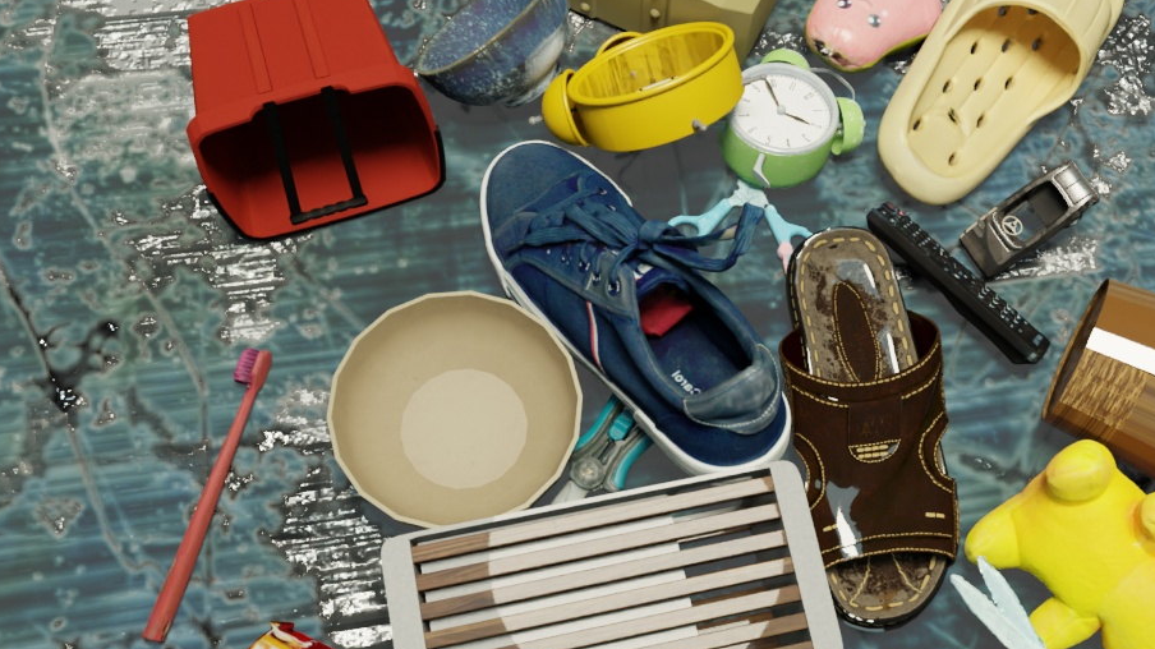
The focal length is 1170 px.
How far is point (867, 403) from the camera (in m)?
0.70
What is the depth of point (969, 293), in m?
0.79
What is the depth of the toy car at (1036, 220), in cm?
80.1
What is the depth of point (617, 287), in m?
0.66
